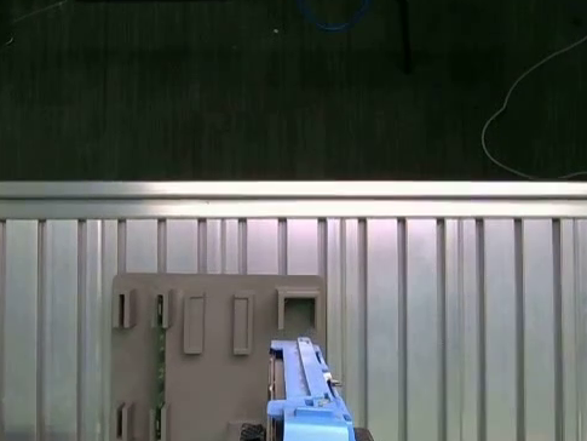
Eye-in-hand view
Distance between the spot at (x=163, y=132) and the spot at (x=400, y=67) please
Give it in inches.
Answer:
26.5 in
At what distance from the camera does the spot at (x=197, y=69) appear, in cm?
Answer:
132.0 cm
